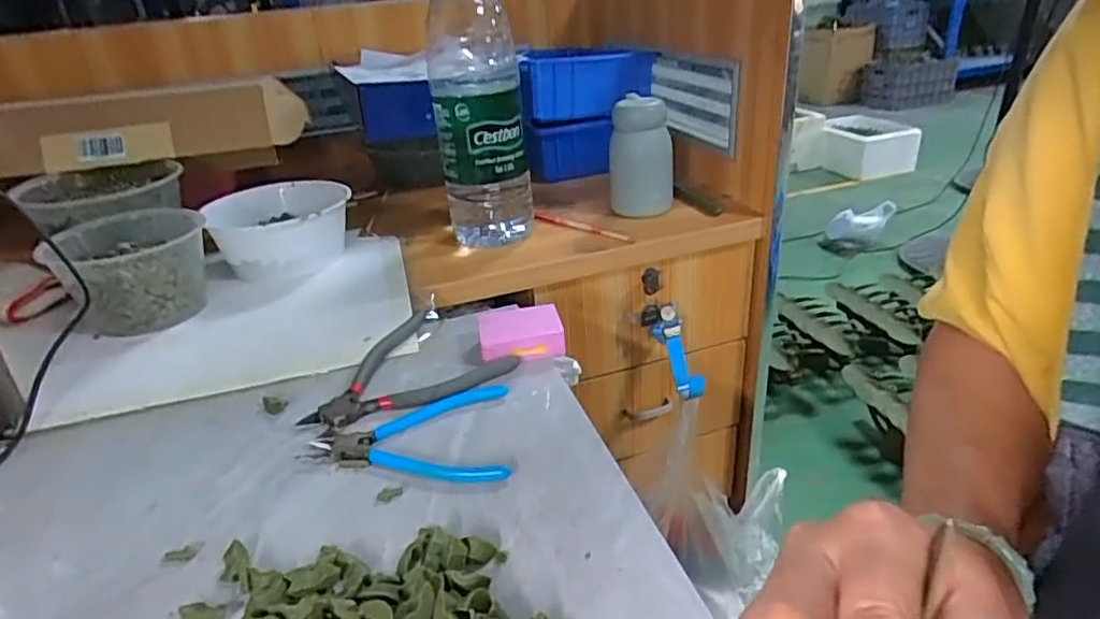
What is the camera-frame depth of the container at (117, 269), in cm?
66.7
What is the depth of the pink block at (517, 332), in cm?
57.8
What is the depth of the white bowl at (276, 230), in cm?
75.4
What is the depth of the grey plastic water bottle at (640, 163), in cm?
82.2
